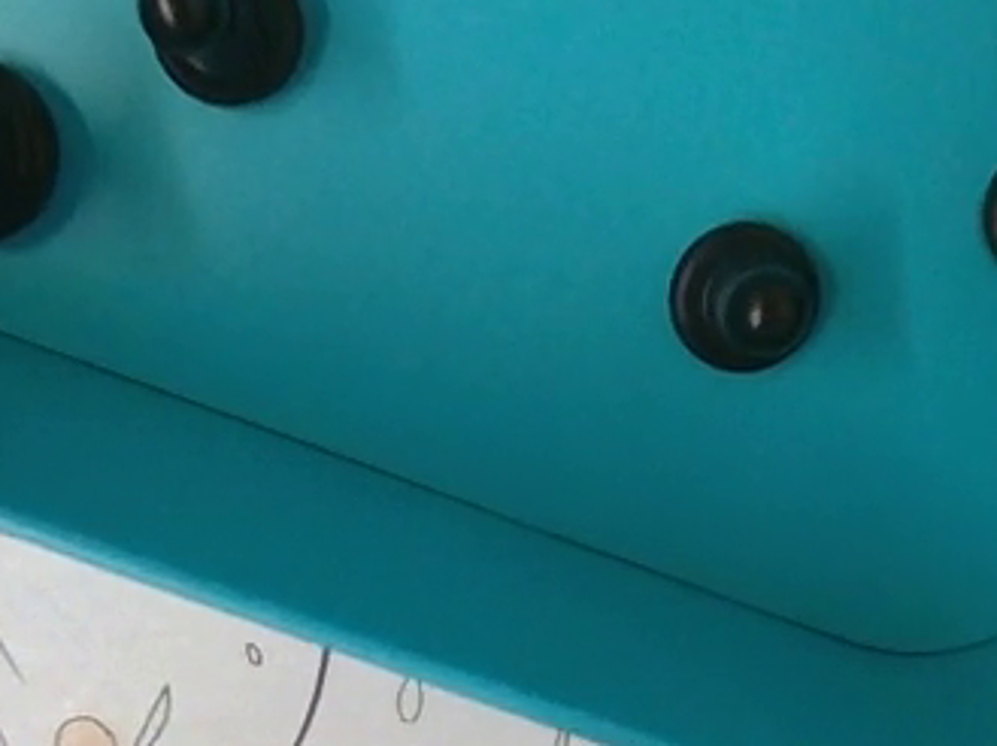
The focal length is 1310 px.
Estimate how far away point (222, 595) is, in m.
0.09
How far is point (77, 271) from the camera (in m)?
0.14
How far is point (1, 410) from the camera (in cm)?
11.7
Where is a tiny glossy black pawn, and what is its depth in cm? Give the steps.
Position in the image: (743, 286)
Opposite edges: (745, 222), (745, 371)
Span in the image = 371 - 222 = 149 px
Real span ≈ 1.5 cm
Distance from the camera = focal length · real span / span in the image = 1310 · 1.5 / 149 = 13.2 cm
